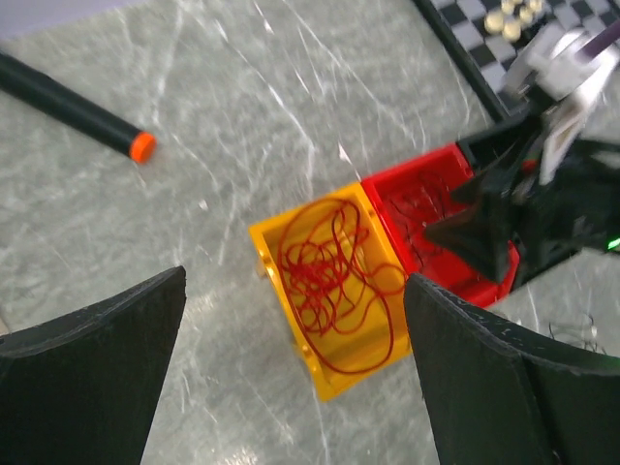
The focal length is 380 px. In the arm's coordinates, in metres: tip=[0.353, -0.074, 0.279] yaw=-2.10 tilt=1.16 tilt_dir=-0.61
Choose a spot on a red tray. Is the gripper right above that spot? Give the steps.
Red tray: at (408, 194)
Where the gripper would land: (261, 318)
Error right in the picture ≈ 0.171 m
Error up in the picture ≈ 0.152 m
Picture right, in the arm's axes = (cos(yaw), sin(yaw)) = (cos(-2.10), sin(-2.10)) = (-0.505, -0.863)
Picture up, in the arm's axes = (-sin(yaw), cos(yaw)) = (0.863, -0.505)
Move = error right · picture right + error up · picture up = 0.171 · (-0.505, -0.863) + 0.152 · (0.863, -0.505) = (0.045, -0.224) m
Target = tip + move = (0.353, -0.074) + (0.045, -0.224) = (0.398, -0.298) m
Length of the move = √(0.045² + (-0.224)²) = 0.228 m
Lined up (within 0.02 m)? 0.228 ≥ 0.02, so no
